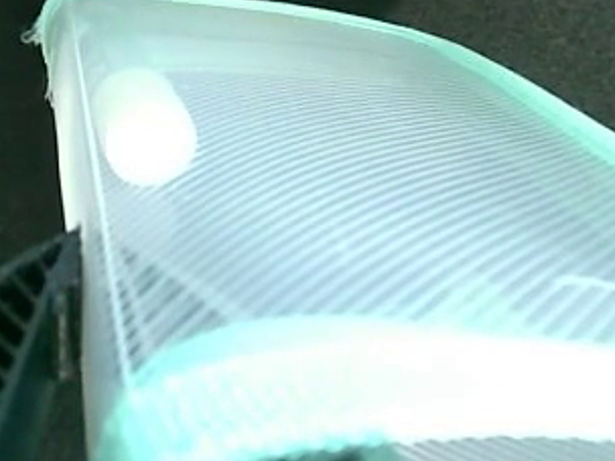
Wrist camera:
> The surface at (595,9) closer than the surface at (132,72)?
No
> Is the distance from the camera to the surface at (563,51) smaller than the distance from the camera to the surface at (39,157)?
No
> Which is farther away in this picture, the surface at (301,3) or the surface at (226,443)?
surface at (301,3)
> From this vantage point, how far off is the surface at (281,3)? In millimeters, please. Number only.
252
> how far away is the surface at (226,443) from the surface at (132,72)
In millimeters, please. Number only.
128
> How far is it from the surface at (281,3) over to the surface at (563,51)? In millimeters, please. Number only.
88
